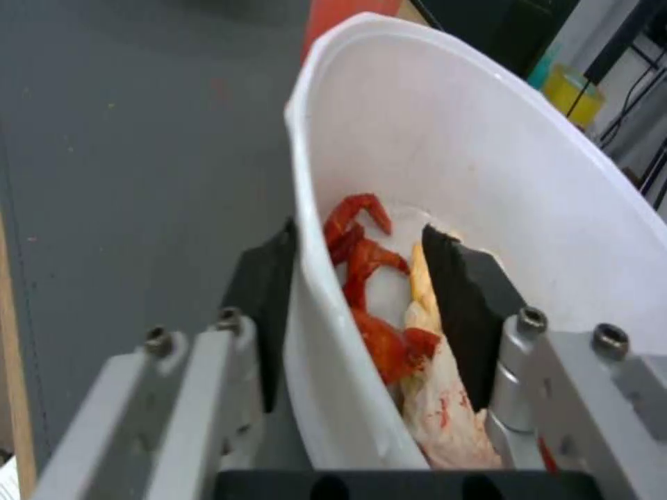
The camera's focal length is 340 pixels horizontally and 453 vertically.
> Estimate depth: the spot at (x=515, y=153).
8.8 inches
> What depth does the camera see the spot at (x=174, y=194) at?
8.0 inches
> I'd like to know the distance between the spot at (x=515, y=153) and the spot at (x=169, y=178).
8.8 inches
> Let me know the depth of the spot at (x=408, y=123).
8.9 inches
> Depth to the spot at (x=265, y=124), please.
10.4 inches
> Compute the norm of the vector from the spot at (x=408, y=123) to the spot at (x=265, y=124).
4.4 inches
